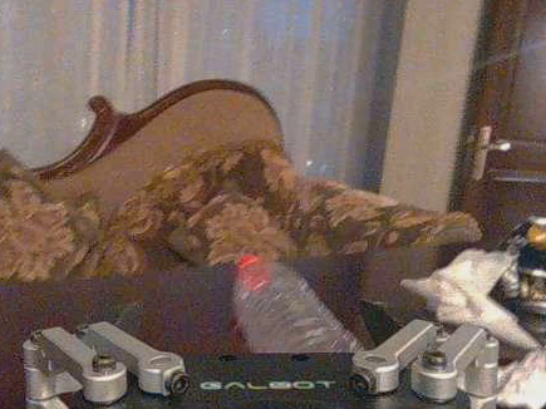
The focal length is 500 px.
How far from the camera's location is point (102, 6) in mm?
2202

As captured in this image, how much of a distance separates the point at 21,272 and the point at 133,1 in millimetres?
1581

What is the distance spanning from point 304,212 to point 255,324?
147.0 cm

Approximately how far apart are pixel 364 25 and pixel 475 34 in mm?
960

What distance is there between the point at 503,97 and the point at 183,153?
149.3 cm

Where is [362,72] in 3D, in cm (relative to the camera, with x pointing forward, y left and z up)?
(321.7, -56.3, 84.7)

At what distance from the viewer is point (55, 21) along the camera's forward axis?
6.885 ft

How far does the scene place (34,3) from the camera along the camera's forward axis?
6.663 ft

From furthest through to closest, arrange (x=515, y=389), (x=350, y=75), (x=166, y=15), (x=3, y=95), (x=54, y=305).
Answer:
(x=350, y=75)
(x=166, y=15)
(x=3, y=95)
(x=54, y=305)
(x=515, y=389)

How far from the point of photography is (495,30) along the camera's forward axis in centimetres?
226.3

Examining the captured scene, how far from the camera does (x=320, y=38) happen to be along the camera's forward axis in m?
2.99

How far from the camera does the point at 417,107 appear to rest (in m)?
2.62

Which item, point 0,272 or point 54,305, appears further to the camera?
point 0,272

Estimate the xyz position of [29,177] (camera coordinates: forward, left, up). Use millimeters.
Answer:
(1357, 697, 77)

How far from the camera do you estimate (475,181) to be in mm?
2374

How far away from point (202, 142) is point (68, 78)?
0.81 metres

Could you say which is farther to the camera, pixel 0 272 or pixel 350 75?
pixel 350 75

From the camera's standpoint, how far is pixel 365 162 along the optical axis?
3374 mm

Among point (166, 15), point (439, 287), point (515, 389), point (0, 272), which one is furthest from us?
point (166, 15)

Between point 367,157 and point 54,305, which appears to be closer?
point 54,305

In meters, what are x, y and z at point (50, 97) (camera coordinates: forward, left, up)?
(2.165, 1.013, 0.490)

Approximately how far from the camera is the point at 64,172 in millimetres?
1667

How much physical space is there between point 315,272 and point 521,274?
0.23 m
